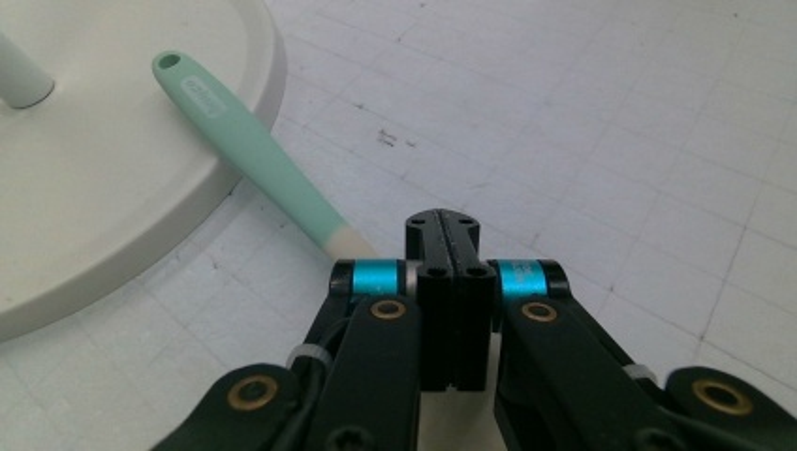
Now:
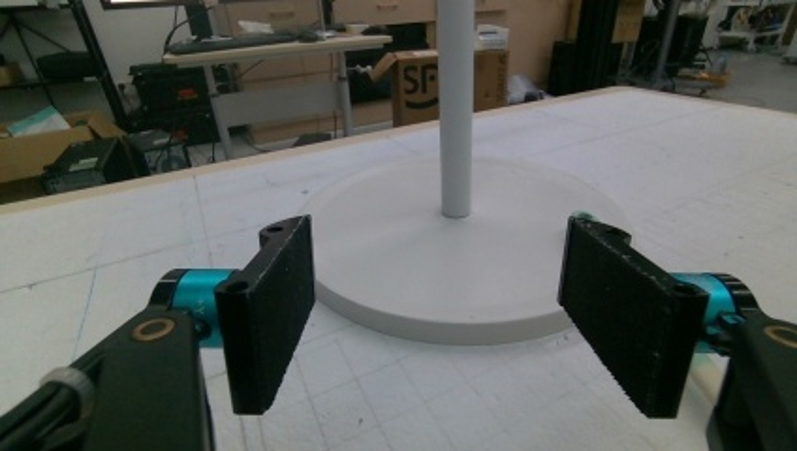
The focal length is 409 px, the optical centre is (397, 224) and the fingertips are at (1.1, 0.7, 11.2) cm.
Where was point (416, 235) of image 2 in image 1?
out of view
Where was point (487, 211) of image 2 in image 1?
[83, 77]
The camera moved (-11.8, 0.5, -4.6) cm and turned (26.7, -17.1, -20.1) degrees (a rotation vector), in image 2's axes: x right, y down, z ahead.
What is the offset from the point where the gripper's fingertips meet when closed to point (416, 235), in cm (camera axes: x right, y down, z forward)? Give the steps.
In image 1: out of view, so can't triangulate
Depth ≈ 24.1 cm
Right of the camera = (x − centre x) × depth / focal length = (416 − 397) × 24.1 / 409 = 1.1 cm
Down from the camera = (y − centre y) × depth / focal length = (235 − 224) × 24.1 / 409 = 0.6 cm
Offset = (right, down, depth) − fingertips = (1.1, 0.6, 24.1) − (1.1, 0.7, 11.2) = (0.0, -0.1, 12.9) cm
Between the fingers? no
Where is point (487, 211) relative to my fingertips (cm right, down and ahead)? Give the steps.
In image 1: (83, 77)
Lens distortion: small
With the camera's turn undone = (83, 77) rotated by (-26.7, 17.1, 20.1) degrees = (284, 219)
Disparity in x = 284 − 487 = -203 px
Pixels from centre = 284 − 397 = -113 px
Depth = (focal length × move right − pixels from centre × move ahead) / disparity = (409 × (-11.8) − (-113) × (-4.6)) / (-203) = (-4826.2 − 519.8) / (-203) = -5346 / (-203) = 26.3 cm
Right of the camera = (x − centre x) × depth / focal length = (487 − 397) × 26.3 / 409 = 5.8 cm
Down from the camera = (y − centre y) × depth / focal length = (211 − 224) × 26.3 / 409 = -0.8 cm
Offset = (right, down, depth) − fingertips = (5.8, -0.8, 26.3) − (1.1, 0.7, 11.2) = (4.7, -1.5, 15.1) cm
Between the fingers? no
